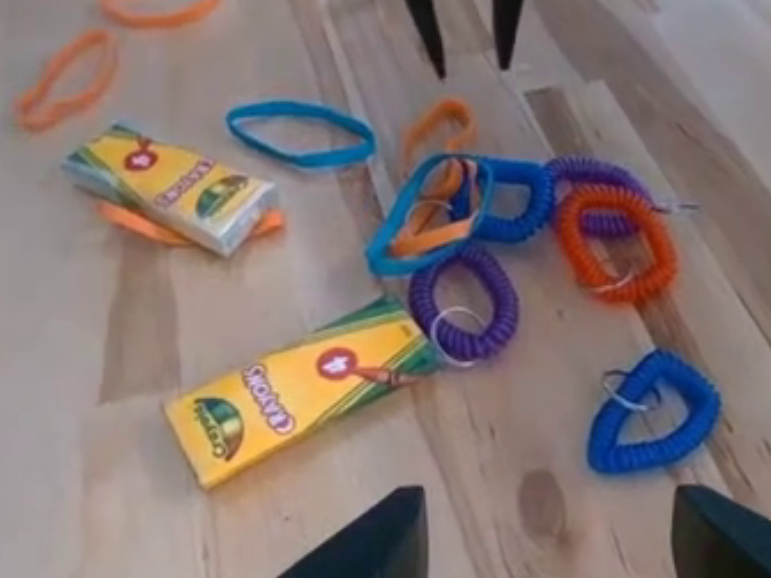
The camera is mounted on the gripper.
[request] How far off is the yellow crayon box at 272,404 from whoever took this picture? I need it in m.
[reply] Around 0.27 meters.
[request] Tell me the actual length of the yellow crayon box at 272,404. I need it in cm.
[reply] Around 10 centimeters.
